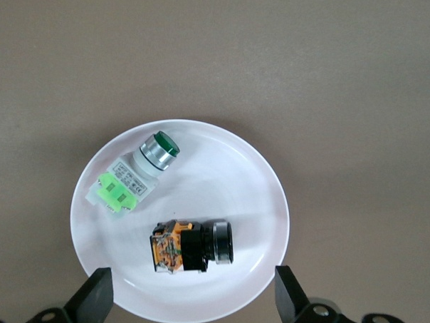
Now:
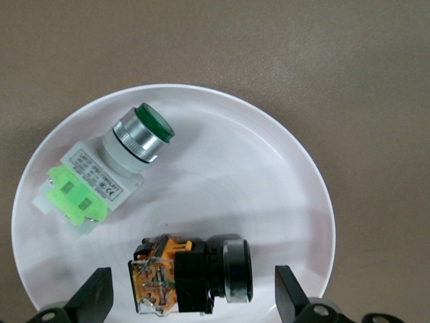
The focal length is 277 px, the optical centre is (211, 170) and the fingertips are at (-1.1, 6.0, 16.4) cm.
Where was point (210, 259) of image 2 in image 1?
[205, 235]
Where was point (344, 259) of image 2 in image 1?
[299, 236]
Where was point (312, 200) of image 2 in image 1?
[273, 195]
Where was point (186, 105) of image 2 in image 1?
[187, 131]
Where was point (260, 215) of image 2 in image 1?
[239, 205]
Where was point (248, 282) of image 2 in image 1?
[230, 249]
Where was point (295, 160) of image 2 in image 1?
[262, 167]
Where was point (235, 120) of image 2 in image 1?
[221, 141]
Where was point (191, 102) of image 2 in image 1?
[191, 129]
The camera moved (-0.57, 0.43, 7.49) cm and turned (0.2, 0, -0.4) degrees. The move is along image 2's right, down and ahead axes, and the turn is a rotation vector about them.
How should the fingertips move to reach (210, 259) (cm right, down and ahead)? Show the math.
Match in image 1: (205, 235)
Lens distortion: small
With the camera's turn undone = (205, 235) rotated by (-0.2, 0, 0.4) degrees = (205, 236)
Disparity in y = 236 - 259 = -23 px
Pixels from centre = 236 - 170 = 66 px
Depth = (focal length * move down - pixels from centre * move ahead) / disparity = (277 * 0.43 - 66 * 7.49) / (-23) = (119.11 - 494.34) / (-23) = -375.23 / (-23) = 16.3 cm
Right of the camera = (x - centre x) * depth / focal length = (210 - 211) * 16.3 / 277 = -0.1 cm
Down from the camera = (y - centre y) * depth / focal length = (259 - 170) * 16.3 / 277 = 5.2 cm
From the fingertips = (right, down, depth) - fingertips = (-0.1, 5.2, 16.3) - (-1.1, 6.0, 16.4) = (1.0, -0.8, -0.1) cm
Between the fingers? yes
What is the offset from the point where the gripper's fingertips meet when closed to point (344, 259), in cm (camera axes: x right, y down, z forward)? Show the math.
Match in image 1: (299, 236)
Lens distortion: small
With the camera's turn undone = (299, 236) rotated by (-0.2, 0, 0.4) degrees = (299, 238)
Disparity in x = 299 - 344 = -45 px
Pixels from centre = 299 - 211 = 88 px
Depth = (focal length * move right - pixels from centre * move ahead) / disparity = (277 * (-0.57) - 88 * 7.49) / (-45) = (-157.89 - 659.12) / (-45) = -817.01 / (-45) = 18.2 cm
Right of the camera = (x - centre x) * depth / focal length = (344 - 211) * 18.2 / 277 = 8.7 cm
Down from the camera = (y - centre y) * depth / focal length = (259 - 170) * 18.2 / 277 = 5.8 cm
From the fingertips = (right, down, depth) - fingertips = (8.7, 5.8, 18.2) - (-1.1, 6.0, 16.4) = (9.8, -0.2, 1.8) cm
Between the fingers? no
